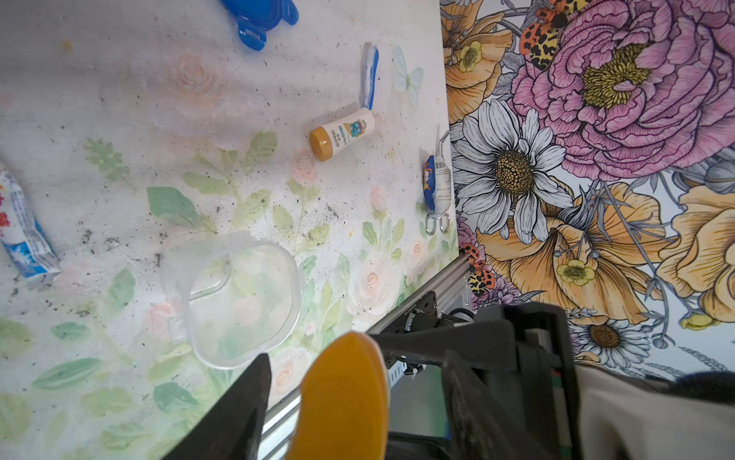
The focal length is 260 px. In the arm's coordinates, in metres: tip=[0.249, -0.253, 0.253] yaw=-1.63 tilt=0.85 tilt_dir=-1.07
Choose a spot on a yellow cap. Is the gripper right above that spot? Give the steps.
Yellow cap: at (343, 417)
Spot straight below the gripper: (197, 264)
Gap right in the picture: about -0.023 m (as if seen from straight overhead; perspective puts the point's pixel right of the landing spot)
Gap up in the picture: about 0.006 m (as if seen from straight overhead; perspective puts the point's pixel below the landing spot)
Picture right, in the arm's axes = (cos(yaw), sin(yaw)) = (cos(-1.63), sin(-1.63)) = (-0.059, -0.998)
Picture up, in the arm's axes = (-sin(yaw), cos(yaw)) = (0.998, -0.059)
Move = gap right * picture right + gap up * picture up = -0.023 * (-0.059, -0.998) + 0.006 * (0.998, -0.059) = (0.007, 0.023) m
Target = tip + move = (0.249, -0.253) + (0.007, 0.023) = (0.256, -0.230) m
Distance to move = sqrt(0.007^2 + 0.023^2) = 0.024 m
Lined up (within 0.02 m)? 0.024 >= 0.02, so no
